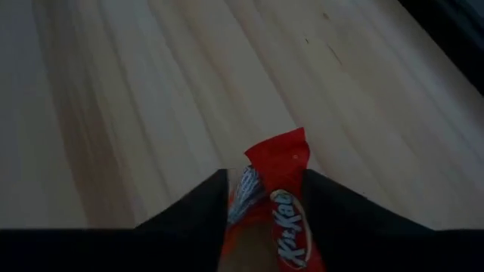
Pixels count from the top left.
The distance separating the red candy wrapper at (277, 156) from the fingertips is 0.5 inches.
